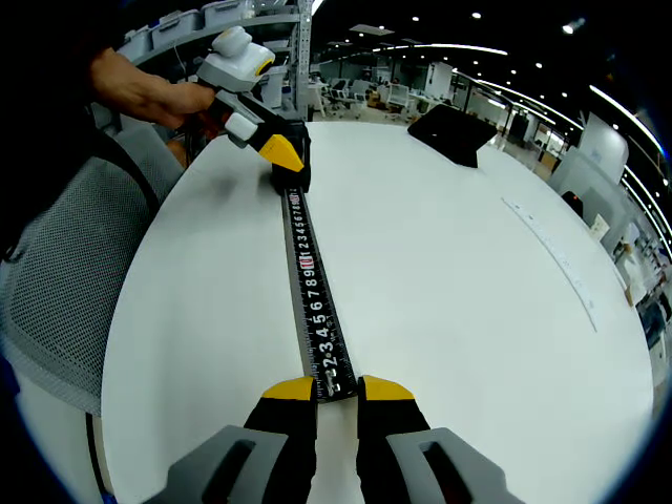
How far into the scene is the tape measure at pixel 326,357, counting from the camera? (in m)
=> About 0.120 m.
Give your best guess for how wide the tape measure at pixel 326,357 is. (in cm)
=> About 2.7 cm.
